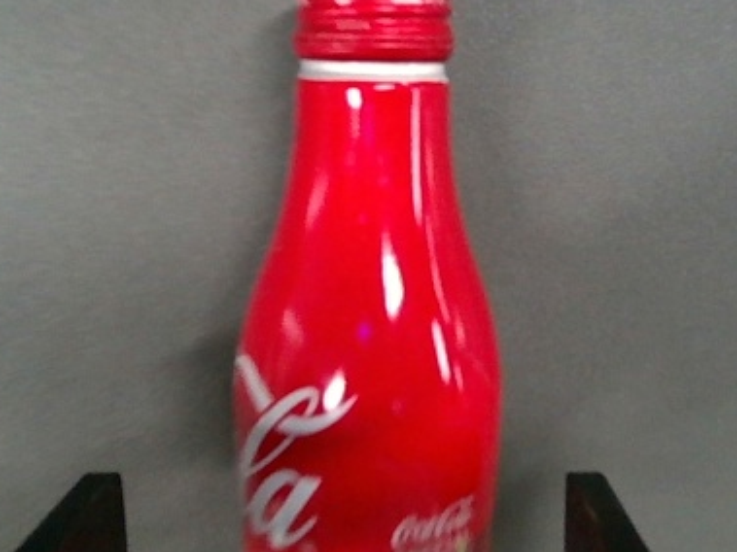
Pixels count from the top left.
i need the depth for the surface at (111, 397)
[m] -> Roughly 0.165m.
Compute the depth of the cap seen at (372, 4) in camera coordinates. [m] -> The cap seen at (372, 4) sits about 0.114m away.
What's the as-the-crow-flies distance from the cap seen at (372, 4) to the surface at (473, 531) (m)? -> 0.091m
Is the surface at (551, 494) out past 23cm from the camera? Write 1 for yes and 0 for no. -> 0
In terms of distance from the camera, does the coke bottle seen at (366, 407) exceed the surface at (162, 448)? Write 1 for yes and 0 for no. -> 0
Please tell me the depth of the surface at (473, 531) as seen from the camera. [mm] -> Approximately 134mm.
